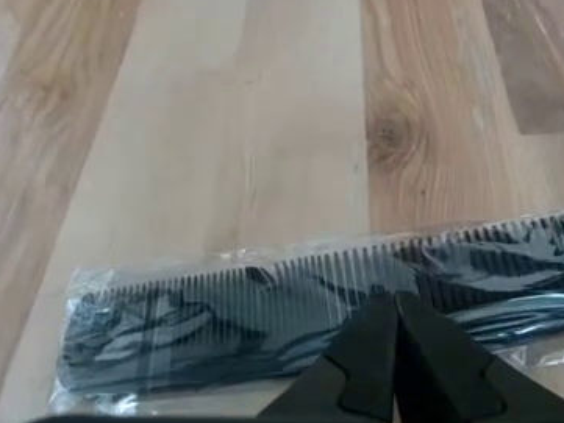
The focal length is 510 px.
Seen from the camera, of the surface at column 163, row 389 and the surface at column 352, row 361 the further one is the surface at column 163, row 389.
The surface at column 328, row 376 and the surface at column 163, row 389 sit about 80 millimeters from each other.
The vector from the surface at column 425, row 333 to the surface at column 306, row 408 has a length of 29 millimeters.
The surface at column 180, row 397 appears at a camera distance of 133 millimeters.
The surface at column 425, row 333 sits 80 millimeters from the camera.
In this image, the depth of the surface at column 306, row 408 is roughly 60 millimeters.
